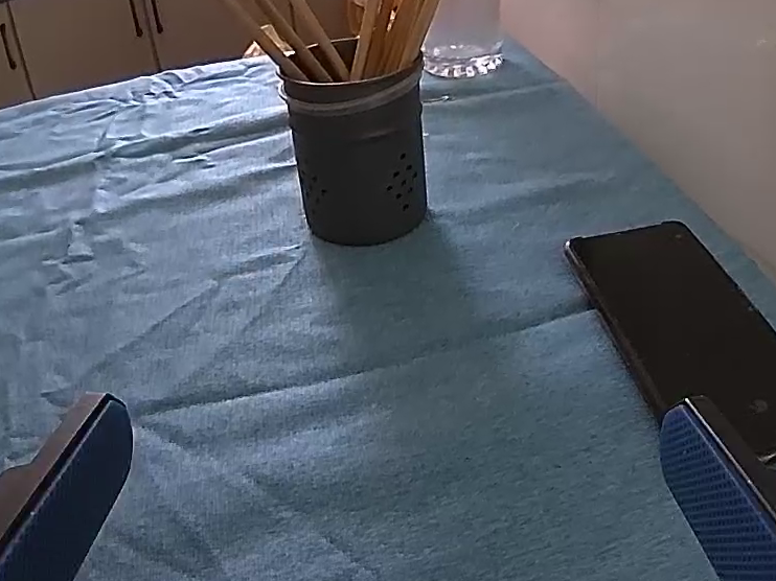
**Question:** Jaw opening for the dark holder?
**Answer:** about 71 mm

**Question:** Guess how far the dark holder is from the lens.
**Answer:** about 332 mm

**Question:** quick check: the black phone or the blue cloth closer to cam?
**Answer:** the blue cloth

